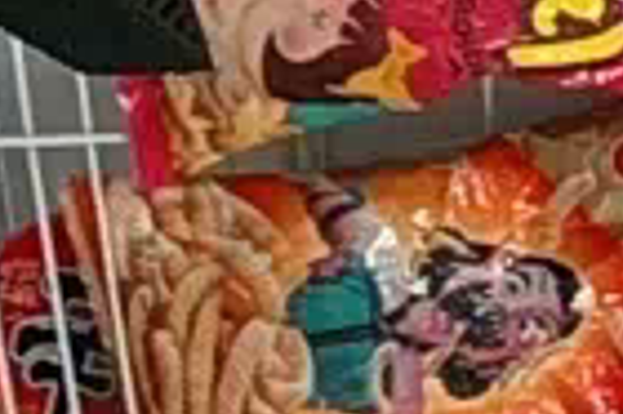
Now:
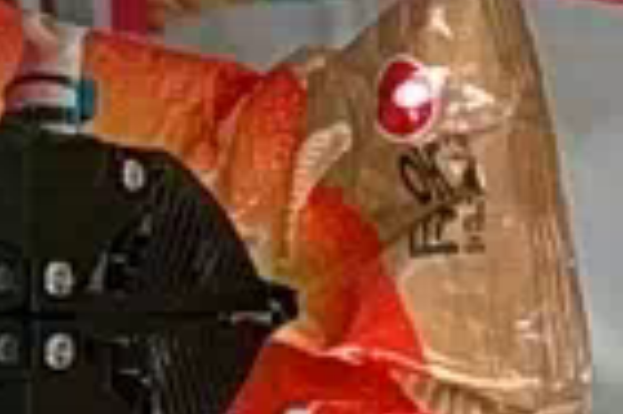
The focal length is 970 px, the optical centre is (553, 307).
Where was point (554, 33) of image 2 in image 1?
hidden
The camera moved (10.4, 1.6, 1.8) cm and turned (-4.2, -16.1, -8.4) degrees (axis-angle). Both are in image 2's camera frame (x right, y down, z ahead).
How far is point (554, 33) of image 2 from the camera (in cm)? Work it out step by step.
In image 1: hidden, so can't triangulate
Estimated depth ≈ 35.5 cm
